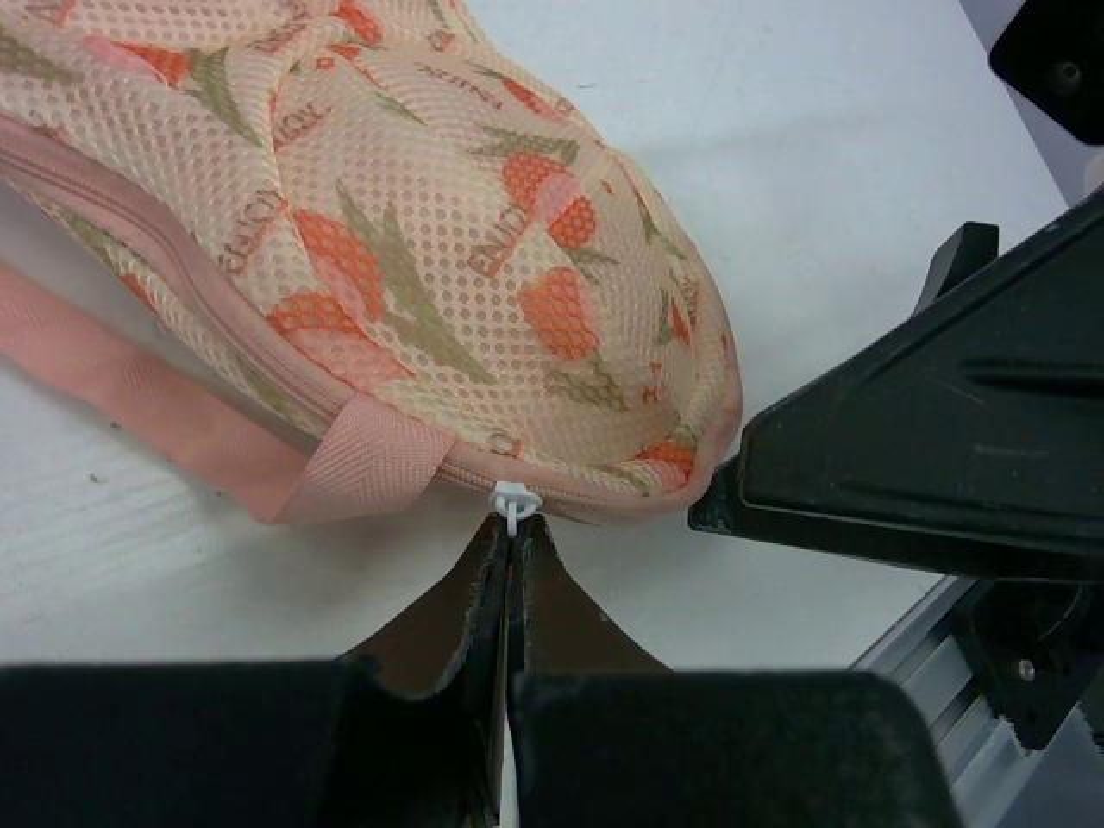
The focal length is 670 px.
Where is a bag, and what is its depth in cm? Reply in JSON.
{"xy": [382, 228], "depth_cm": 13.7}
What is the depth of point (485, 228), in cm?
14.2
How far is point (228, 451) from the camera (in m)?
0.179
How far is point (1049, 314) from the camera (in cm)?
9.5
